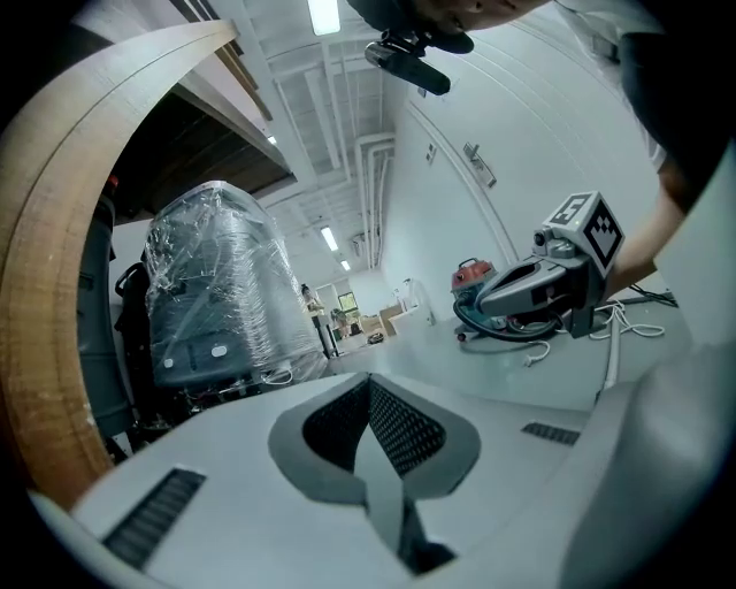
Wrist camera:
> please estimate depth for pixel 334,201
316.0 cm
> Measure how far pixel 322,182 and pixel 224,206 are from each other.
222.9 cm
> Can you tell how far pixel 381,245 is from the camera?
476.8 cm
> Which is nearer to us in this shot, pixel 322,182 or pixel 477,327?
pixel 477,327
> Camera-to-pixel 510,299 range?
16.7 cm
